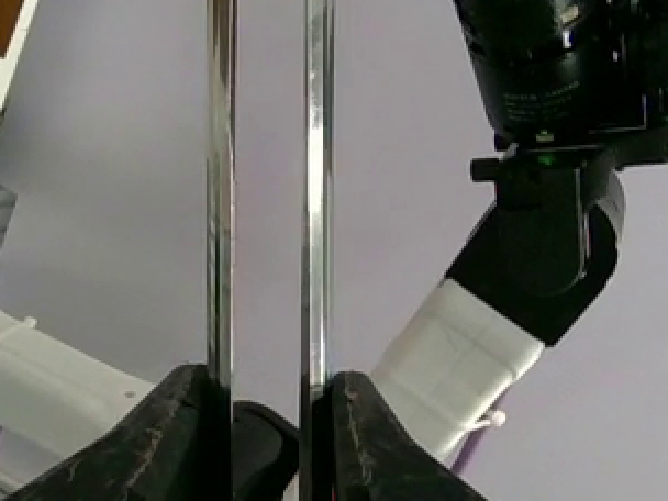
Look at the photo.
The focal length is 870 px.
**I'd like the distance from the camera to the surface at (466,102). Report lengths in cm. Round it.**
Around 76 cm.

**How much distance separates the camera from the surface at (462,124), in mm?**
It's about 759 mm away.

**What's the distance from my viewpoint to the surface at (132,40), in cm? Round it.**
Somewhere near 82 cm.

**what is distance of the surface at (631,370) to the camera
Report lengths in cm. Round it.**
Somewhere near 75 cm.

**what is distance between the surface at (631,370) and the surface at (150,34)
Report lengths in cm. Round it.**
That's roughly 53 cm.

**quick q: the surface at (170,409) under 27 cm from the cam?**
yes

